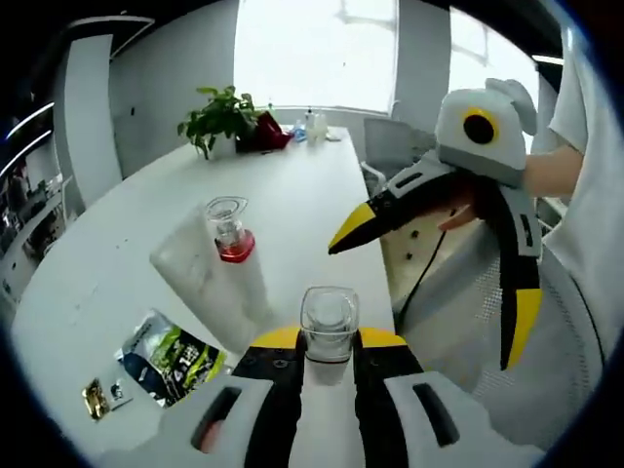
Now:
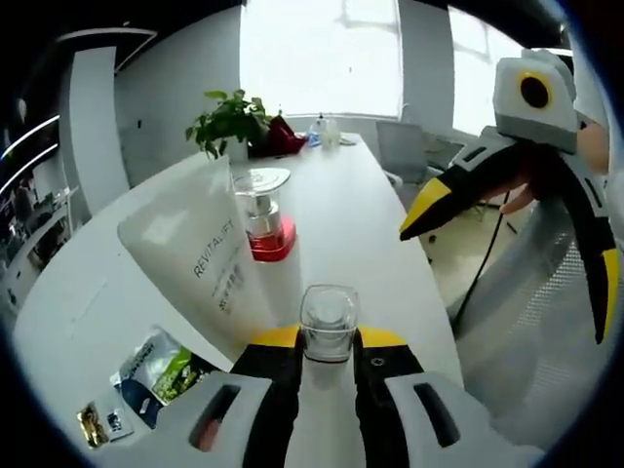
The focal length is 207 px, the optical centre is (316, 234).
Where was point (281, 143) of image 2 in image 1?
[268, 139]
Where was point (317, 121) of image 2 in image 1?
[305, 115]
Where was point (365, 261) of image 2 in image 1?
[326, 259]
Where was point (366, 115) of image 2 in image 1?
[357, 109]
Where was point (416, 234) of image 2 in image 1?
[346, 248]
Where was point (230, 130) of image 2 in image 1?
[219, 127]
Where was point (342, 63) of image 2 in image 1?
[336, 58]
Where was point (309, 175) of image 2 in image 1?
[290, 173]
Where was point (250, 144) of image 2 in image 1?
[238, 139]
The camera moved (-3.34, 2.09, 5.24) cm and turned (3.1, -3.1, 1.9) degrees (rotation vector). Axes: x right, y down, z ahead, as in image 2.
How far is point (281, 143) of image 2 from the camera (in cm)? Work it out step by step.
Match in image 1: (268, 139)
Lens distortion: too large to triangulate
Estimated depth ≈ 86.1 cm
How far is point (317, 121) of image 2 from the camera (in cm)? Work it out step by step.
Match in image 1: (305, 115)
Lens distortion: too large to triangulate
Estimated depth ≈ 128.8 cm
